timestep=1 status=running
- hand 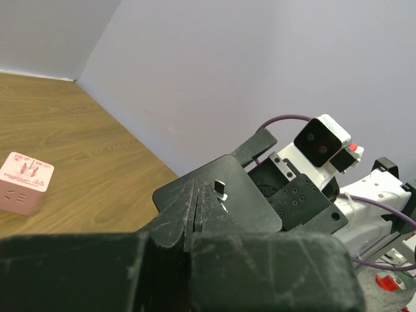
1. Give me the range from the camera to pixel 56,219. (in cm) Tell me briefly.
Estimated at 40.0 cm.
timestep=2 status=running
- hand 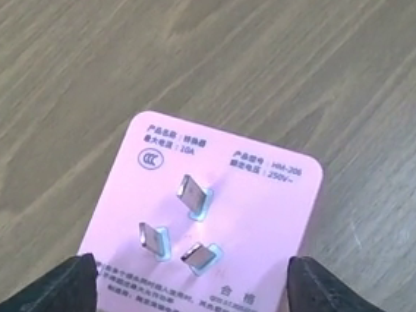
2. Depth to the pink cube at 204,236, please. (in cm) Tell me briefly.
Around 15.6 cm.
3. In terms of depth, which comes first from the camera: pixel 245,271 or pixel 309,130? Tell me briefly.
Pixel 245,271 is closer.
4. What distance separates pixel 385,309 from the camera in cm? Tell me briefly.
Roughly 19.8 cm from the viewpoint.
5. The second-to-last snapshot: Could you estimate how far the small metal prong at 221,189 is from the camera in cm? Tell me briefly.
Maybe 15.5 cm.
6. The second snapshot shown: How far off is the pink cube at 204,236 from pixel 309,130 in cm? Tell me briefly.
About 8.8 cm.
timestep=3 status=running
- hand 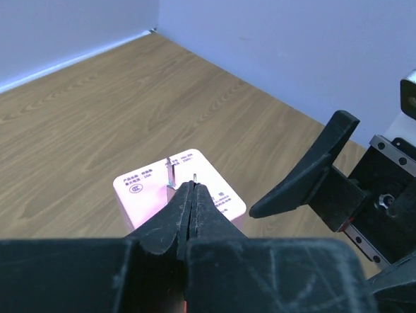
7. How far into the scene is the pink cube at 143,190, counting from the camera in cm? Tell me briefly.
It's 15.6 cm away.
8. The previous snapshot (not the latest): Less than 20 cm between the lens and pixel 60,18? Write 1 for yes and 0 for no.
0
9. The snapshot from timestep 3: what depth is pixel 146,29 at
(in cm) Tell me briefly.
75.4 cm from the camera.
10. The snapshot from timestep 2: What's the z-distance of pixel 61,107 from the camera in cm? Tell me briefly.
Maybe 25.0 cm.
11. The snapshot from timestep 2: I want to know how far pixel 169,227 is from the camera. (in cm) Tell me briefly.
I'd estimate 15.9 cm.
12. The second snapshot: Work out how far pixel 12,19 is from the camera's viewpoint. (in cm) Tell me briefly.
The depth is 27.1 cm.
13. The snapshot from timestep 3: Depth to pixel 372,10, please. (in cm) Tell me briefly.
51.7 cm or so.
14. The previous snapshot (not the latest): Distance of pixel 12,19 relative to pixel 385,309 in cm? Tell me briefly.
20.7 cm
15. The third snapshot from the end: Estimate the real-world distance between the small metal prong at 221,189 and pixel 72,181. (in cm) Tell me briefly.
Just about 42.7 cm.
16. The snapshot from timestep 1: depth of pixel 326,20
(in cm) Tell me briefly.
Depth: 64.3 cm.
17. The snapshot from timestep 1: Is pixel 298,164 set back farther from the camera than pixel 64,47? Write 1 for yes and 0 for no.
0
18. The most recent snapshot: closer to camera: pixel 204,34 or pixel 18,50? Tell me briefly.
It looks like pixel 18,50 is nearer.
